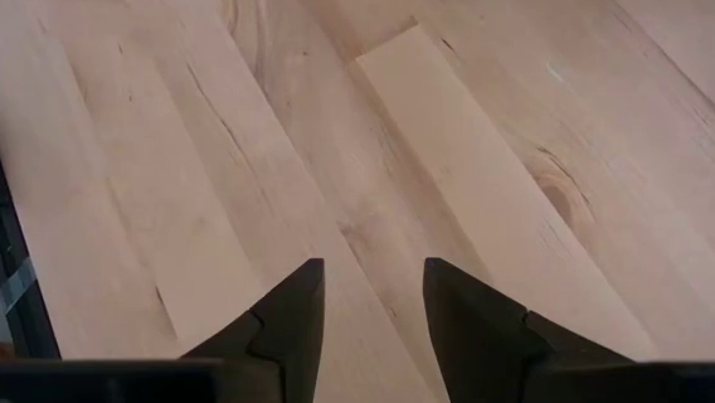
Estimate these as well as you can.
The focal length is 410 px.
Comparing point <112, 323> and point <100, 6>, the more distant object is point <100, 6>.
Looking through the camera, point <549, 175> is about 20.2 centimeters away.
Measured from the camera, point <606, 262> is 19.0 centimeters away.
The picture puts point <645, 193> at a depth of 19.6 centimeters.
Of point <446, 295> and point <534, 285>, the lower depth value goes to point <446, 295>.
